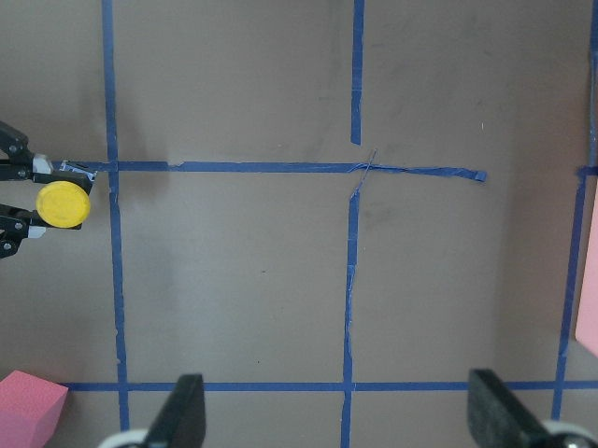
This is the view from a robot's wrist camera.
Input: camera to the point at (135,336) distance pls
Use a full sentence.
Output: Judging by eye, the point at (135,336) is 46.0 cm from the camera.
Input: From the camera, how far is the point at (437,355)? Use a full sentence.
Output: The point at (437,355) has a depth from the camera of 47.2 cm.
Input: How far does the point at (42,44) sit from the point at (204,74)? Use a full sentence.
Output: Going straight from the point at (204,74) to the point at (42,44) covers 15.6 cm.
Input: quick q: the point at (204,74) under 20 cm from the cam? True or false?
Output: False.
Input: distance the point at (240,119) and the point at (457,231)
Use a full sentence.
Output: The actual distance between the point at (240,119) and the point at (457,231) is close to 24.9 cm.
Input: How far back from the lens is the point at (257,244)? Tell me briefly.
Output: The scene depth at the point at (257,244) is 44.8 cm.
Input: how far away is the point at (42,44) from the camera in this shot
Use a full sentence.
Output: The point at (42,44) appears at a camera distance of 41.2 cm.
